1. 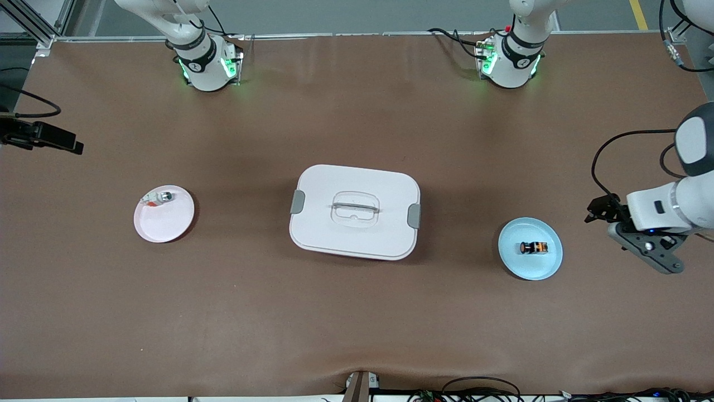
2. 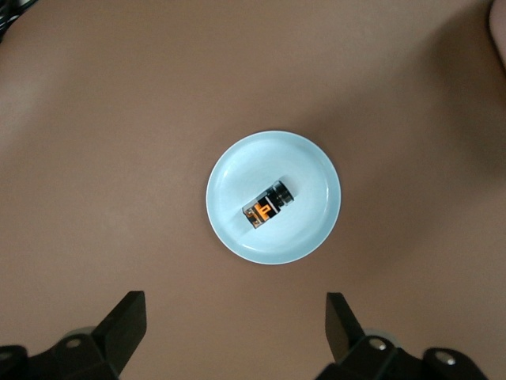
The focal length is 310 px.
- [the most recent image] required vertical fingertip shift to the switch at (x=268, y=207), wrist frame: up: 2.2cm
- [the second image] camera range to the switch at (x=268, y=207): 40.4cm
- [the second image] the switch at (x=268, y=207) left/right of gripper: right
